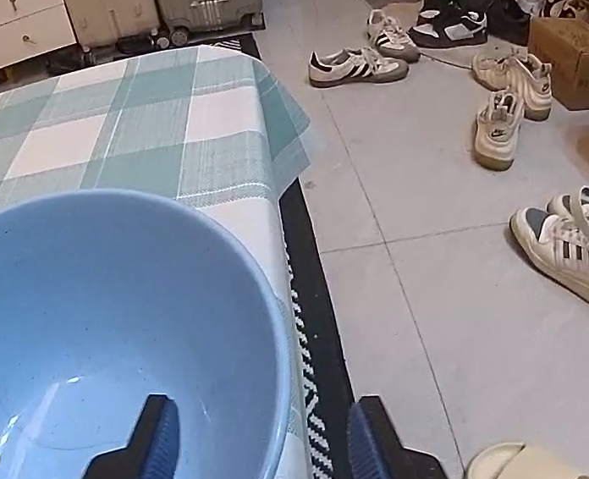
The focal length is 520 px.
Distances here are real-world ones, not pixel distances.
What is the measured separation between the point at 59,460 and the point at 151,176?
245 mm

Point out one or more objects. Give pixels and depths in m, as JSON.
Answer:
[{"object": "lighter bowl", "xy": [44, 382], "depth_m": 0.222}]

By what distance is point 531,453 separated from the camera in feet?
2.202

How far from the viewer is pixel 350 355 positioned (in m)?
0.888

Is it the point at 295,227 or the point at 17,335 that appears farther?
the point at 295,227

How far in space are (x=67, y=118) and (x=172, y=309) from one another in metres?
0.358

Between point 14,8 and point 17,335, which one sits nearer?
point 17,335

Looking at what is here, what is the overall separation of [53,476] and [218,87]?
0.398 meters

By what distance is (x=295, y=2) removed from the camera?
222.9 cm

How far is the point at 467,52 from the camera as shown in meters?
1.702

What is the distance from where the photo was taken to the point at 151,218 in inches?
8.11

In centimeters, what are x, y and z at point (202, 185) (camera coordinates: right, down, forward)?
(-6.7, -4.0, 38.0)

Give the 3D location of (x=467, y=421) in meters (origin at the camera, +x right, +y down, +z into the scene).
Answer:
(0.286, 0.290, 0.774)

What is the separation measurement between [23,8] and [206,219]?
2.059 meters

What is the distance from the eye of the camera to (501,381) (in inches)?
32.21

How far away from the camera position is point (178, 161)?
1.335 feet

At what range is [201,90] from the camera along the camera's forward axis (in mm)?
497

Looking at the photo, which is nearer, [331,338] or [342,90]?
[331,338]
